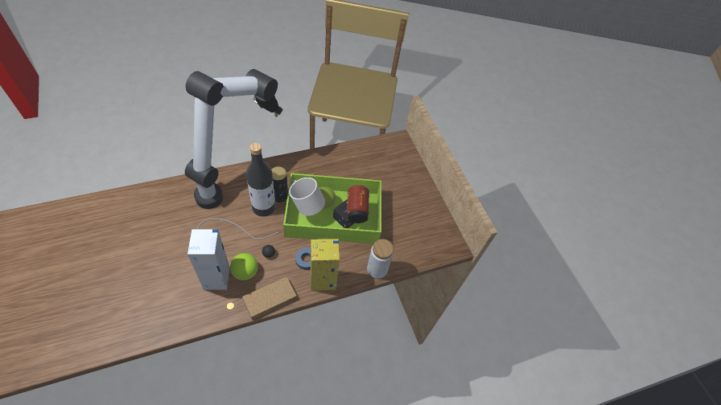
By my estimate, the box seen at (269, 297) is 1.33 m from the camera.
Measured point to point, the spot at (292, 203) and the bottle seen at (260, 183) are 0.20 m apart.
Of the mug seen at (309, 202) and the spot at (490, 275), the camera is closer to the mug seen at (309, 202).
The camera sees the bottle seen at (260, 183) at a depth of 1.35 m.
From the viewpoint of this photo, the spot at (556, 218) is 2.74 m away.
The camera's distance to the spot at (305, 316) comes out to 2.26 m.
